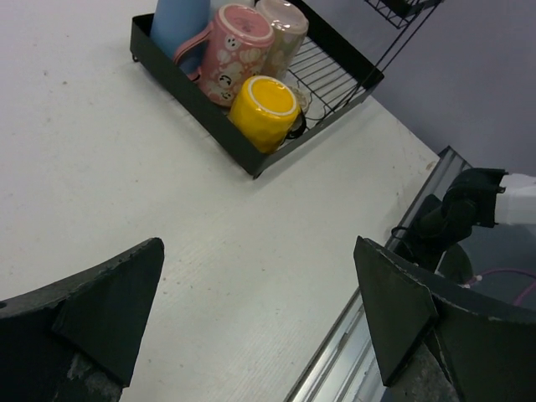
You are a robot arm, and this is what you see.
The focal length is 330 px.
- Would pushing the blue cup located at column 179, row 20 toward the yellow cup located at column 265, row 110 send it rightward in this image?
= yes
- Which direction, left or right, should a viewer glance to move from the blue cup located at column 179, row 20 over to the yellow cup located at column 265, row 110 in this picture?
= right
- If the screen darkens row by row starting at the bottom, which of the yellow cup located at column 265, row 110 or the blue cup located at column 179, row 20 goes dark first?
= the yellow cup
